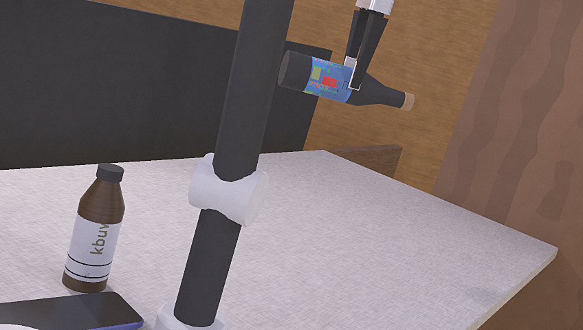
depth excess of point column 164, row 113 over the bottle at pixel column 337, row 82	39.1 centimetres
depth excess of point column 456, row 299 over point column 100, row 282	33.0 centimetres
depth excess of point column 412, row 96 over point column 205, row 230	45.0 centimetres
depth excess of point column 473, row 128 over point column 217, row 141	111.0 centimetres
